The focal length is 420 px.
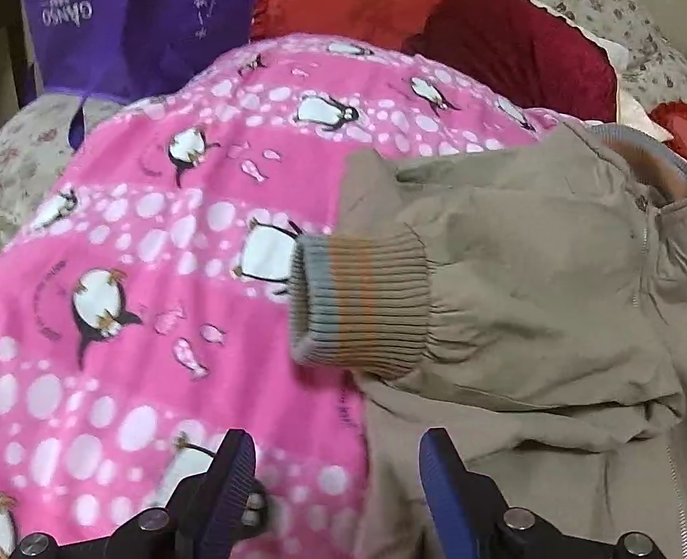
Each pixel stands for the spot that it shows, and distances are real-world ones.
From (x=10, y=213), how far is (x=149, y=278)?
16.30 inches

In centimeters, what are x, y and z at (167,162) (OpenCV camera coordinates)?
(-12.8, -8.8, 28.1)

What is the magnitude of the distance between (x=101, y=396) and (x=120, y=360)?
0.83 inches

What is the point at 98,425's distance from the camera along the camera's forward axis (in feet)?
0.537

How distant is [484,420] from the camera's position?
175mm

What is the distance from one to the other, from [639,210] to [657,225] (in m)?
0.020

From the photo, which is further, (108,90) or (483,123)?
(108,90)

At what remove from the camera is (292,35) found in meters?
0.431

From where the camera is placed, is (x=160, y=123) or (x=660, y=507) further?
(x=160, y=123)

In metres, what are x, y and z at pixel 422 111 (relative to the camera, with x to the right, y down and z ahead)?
(0.065, -0.141, 0.325)

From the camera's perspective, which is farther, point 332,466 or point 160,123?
point 160,123

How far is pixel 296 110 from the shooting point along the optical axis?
0.316 m

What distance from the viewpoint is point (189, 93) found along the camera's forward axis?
332mm

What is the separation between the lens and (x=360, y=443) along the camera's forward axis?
0.619ft

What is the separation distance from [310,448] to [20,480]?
147mm

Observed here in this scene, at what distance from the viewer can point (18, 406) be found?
157 mm

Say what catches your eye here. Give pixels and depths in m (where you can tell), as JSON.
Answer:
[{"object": "beige zip jacket", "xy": [557, 297]}, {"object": "pink penguin blanket", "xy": [121, 256], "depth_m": 0.227}]

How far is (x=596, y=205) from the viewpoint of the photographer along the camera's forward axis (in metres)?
0.244
